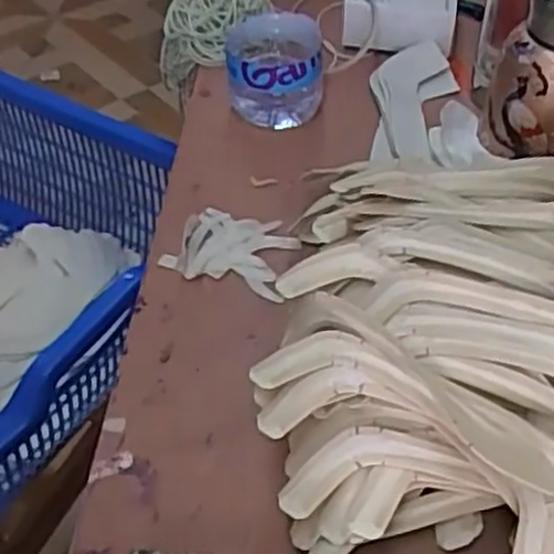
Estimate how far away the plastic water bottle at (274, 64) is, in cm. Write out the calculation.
Endpoints: (275, 11), (275, 131)
True size: about 9.0 cm
Apparent size = 131 - 11 = 120 px
Focal length: about 770 px
Depth = focal length * true size / apparent size = 770 * 9.0 / 120 = 57.8 cm
